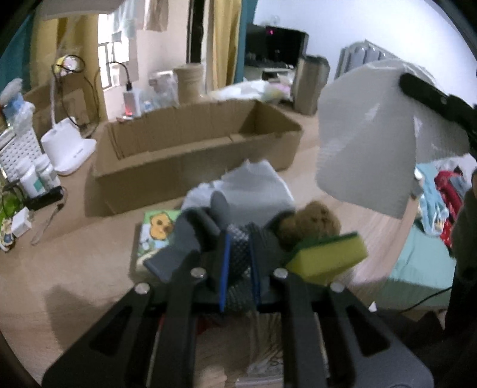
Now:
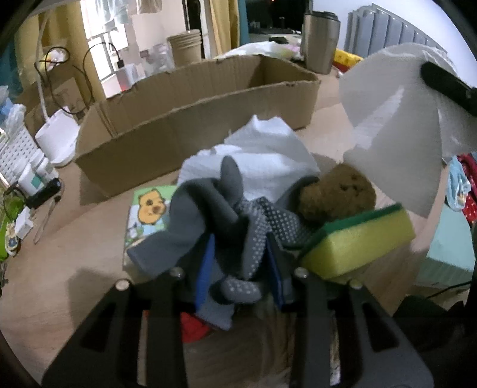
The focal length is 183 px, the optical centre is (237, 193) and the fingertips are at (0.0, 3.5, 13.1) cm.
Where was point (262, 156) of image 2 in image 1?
[251, 193]
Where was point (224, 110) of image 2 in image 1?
[222, 153]
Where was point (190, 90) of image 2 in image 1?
[193, 126]
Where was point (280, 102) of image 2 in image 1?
[269, 149]
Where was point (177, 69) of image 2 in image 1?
[182, 106]
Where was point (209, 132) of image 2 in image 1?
[209, 169]
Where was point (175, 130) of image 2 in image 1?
[182, 166]
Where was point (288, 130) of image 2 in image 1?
[273, 172]
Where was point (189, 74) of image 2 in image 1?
[193, 111]
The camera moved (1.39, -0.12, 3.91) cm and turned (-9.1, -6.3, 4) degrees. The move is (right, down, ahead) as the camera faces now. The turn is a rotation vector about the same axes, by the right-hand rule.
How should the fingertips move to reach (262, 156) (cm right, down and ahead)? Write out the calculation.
Same point in image 1: (251, 193)
Lens distortion: small
With the camera's turn undone = (251, 193) rotated by (9.1, 6.3, -4) degrees = (271, 162)
Shift in x = 271 - 262 = 9 px, too small to triangulate
Depth by eye: about 15.7 cm
Right of the camera = (x - centre x) * depth / focal length = (262 - 237) * 15.7 / 183 = 2.1 cm
Down from the camera = (y - centre y) * depth / focal length = (156 - 193) * 15.7 / 183 = -3.2 cm
From the fingertips = (right, down, depth) - fingertips = (2.1, -3.2, 15.7) - (0.0, 3.5, 13.1) = (2.1, -6.7, 2.6) cm
Would closing now pinch that exact spot? no
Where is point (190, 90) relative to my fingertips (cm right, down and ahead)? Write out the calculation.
Same point in image 1: (193, 126)
Lens distortion: too large to triangulate
Depth by eye: about 22.3 cm
Right of the camera: about -6.5 cm
Down from the camera: about -14.4 cm
From the fingertips = (right, down, depth) - fingertips = (-6.5, -14.4, 22.3) - (0.0, 3.5, 13.1) = (-6.5, -17.9, 9.2) cm
Would closing now pinch that exact spot? no
